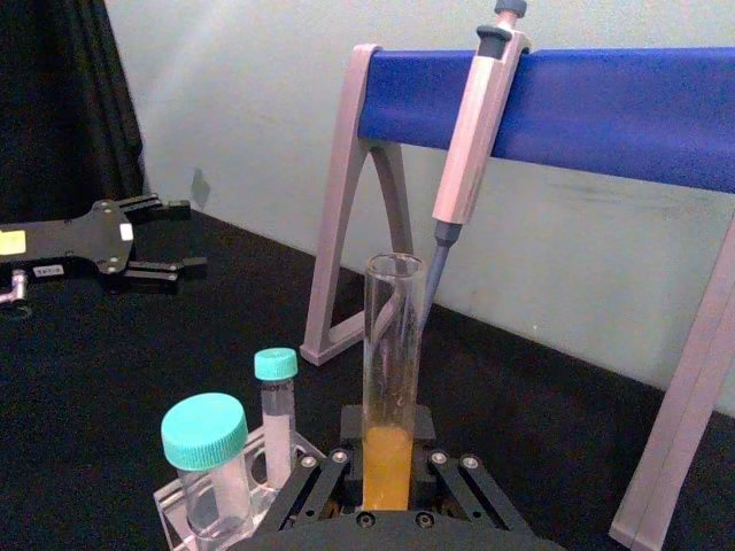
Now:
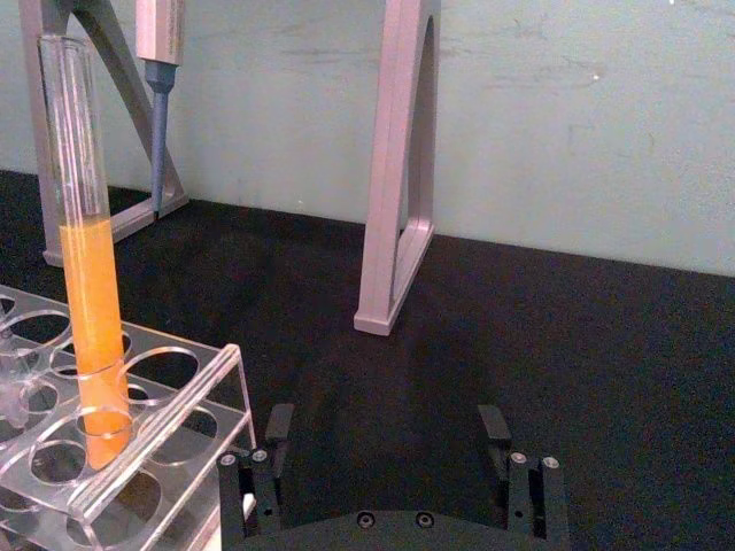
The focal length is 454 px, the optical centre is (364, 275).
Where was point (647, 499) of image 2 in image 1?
out of view
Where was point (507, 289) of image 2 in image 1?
out of view
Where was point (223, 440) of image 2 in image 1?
out of view
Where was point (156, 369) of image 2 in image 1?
hidden
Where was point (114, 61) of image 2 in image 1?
[389, 184]
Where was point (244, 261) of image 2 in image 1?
[477, 395]
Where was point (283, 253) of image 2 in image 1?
[517, 393]
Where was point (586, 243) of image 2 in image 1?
out of view
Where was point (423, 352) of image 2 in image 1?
out of view
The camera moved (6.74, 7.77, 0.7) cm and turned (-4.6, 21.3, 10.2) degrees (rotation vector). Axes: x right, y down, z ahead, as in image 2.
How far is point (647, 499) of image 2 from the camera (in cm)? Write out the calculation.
Match in image 1: out of view, so can't triangulate
Depth by eye ≈ 20.8 cm
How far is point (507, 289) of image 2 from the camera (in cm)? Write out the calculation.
Match in image 1: out of view, so can't triangulate
Depth by eye ≈ 36.2 cm
